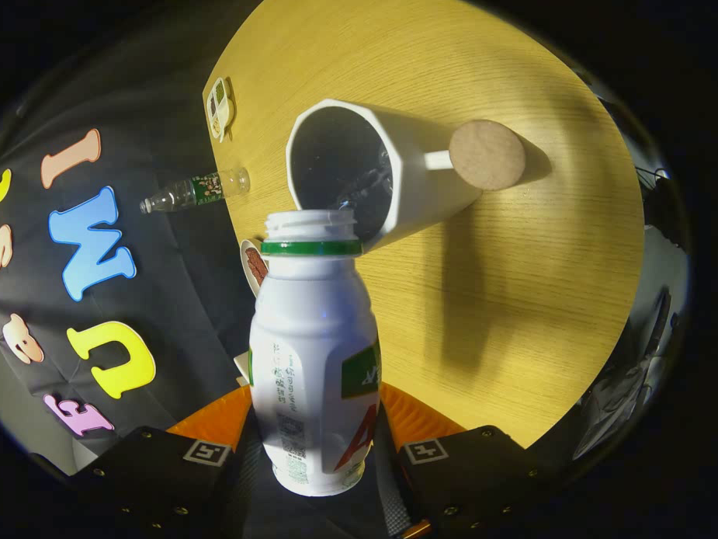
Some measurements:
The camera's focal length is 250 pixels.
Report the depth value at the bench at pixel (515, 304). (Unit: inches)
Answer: 8.5 in
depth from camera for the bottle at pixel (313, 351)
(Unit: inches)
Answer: 3.1 in
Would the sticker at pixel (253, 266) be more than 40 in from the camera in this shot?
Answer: no
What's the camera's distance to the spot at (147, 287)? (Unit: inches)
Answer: 22.6 in
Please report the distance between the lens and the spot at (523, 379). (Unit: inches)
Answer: 8.9 in
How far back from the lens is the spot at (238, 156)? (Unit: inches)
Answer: 18.4 in
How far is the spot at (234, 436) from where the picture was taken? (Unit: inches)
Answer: 2.7 in
